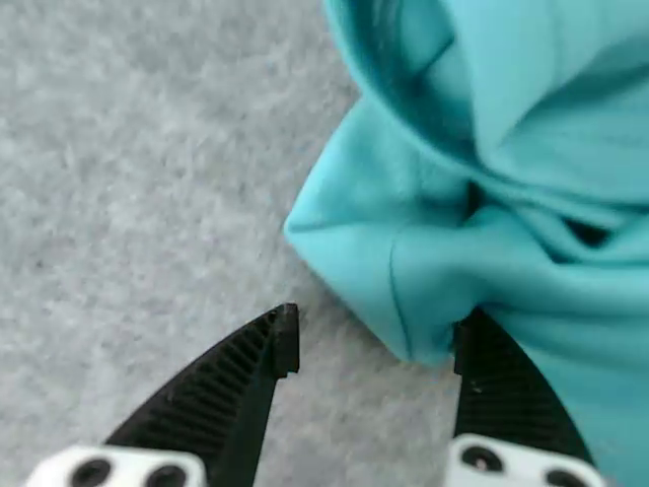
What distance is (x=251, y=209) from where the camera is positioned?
11.6 centimetres

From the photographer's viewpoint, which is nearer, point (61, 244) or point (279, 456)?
point (61, 244)

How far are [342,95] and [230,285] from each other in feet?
0.186

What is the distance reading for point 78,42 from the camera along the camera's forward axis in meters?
0.102

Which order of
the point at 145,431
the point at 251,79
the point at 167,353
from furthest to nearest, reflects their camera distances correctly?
the point at 167,353 > the point at 251,79 > the point at 145,431

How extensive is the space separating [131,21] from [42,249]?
0.202 ft

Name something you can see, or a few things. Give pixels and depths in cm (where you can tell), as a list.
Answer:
- grey table (133, 152): 11.1 cm
- teal shirt (507, 203)

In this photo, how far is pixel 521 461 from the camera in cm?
7.1

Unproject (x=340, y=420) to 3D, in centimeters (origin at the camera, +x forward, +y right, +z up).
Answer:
(13.9, 0.8, -5.5)

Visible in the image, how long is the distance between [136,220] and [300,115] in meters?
0.049

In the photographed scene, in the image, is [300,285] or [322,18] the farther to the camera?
[300,285]

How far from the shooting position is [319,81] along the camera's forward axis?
0.105 metres

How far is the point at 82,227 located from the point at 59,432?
6.9 cm

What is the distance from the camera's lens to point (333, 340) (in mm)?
130

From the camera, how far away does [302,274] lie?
0.123 metres

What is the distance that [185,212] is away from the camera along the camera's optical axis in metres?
0.117

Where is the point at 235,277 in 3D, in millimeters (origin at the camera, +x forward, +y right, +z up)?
(123, -21, -10)

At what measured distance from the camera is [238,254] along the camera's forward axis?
121mm
